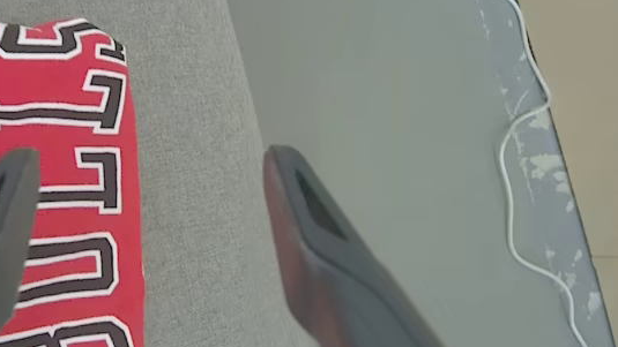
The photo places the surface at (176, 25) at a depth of 0.329 m.
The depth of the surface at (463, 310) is 0.816 m.
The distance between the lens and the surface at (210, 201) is 0.324 m.
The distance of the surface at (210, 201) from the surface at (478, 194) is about 0.593 m.
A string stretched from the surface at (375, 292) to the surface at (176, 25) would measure 0.285 m.
